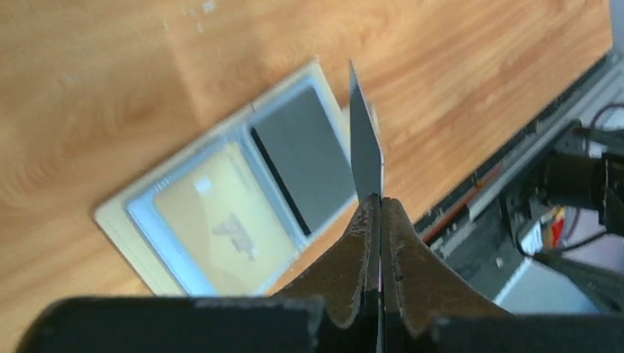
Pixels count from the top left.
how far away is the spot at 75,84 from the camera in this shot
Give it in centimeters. The spot at 75,84 sits about 24.1 centimeters away.
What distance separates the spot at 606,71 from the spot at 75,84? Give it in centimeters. Somewhere around 67.0 centimeters.
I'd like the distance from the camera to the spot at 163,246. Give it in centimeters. Approximately 27.0 centimeters.
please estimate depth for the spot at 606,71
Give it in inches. Around 25.1 inches.
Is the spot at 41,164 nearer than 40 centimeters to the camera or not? Yes
